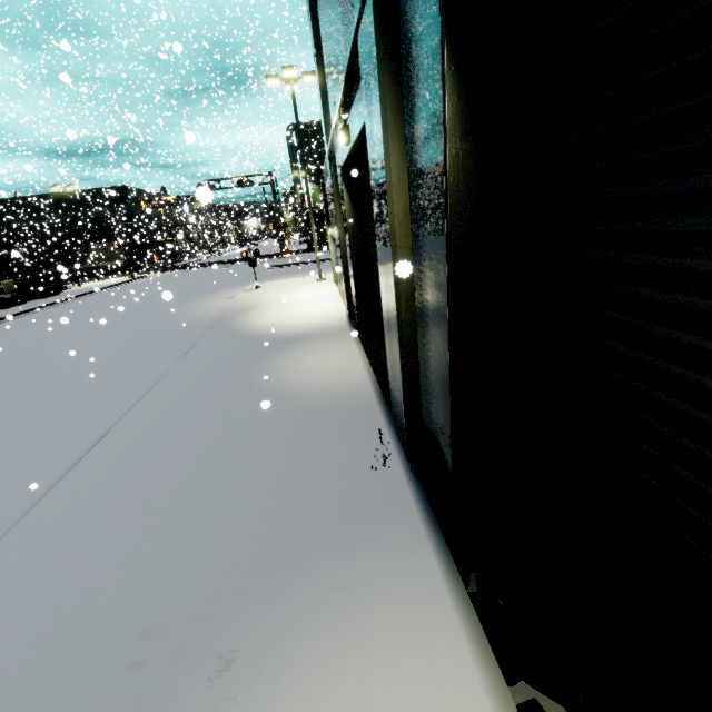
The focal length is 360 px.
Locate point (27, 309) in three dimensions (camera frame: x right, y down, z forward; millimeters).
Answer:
(-22307, -3133, 24156)

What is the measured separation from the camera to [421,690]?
2.42 meters

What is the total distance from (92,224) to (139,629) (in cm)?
5969

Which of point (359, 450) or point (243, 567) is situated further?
point (359, 450)

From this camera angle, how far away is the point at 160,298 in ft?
77.4

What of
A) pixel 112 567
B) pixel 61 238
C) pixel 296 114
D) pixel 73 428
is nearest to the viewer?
pixel 112 567

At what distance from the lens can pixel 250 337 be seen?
11.2m

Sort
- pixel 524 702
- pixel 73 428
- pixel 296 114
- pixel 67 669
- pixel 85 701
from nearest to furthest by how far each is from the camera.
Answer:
1. pixel 524 702
2. pixel 85 701
3. pixel 67 669
4. pixel 73 428
5. pixel 296 114

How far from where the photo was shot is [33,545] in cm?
405

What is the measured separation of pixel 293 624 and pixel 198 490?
233 cm

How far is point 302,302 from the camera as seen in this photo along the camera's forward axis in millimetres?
15586

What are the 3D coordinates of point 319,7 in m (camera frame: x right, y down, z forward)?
(-0.88, -8.52, 8.70)

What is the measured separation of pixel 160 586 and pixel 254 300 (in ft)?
49.2

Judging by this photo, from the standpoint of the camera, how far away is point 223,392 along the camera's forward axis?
7488 mm

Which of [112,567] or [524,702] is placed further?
[112,567]

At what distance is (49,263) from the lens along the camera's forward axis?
44.8 m

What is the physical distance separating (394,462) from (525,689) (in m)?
2.49

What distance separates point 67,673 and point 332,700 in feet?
6.93

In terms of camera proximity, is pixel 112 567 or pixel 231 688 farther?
pixel 112 567

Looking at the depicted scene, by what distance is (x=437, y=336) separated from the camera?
10.8ft

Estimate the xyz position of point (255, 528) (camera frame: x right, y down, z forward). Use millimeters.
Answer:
(-1102, 1893, 3896)

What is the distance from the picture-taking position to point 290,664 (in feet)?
8.68

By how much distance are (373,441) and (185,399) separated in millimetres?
4356
